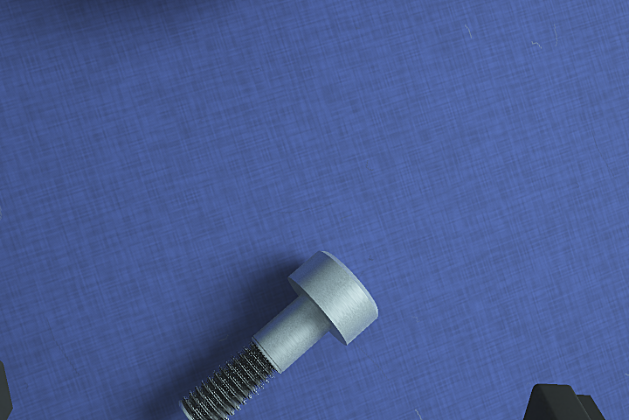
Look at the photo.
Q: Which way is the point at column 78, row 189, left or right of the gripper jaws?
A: Left
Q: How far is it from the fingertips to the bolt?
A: 0.121 m
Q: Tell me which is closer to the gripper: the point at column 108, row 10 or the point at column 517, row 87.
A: The point at column 108, row 10
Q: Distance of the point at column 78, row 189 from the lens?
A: 0.263 m
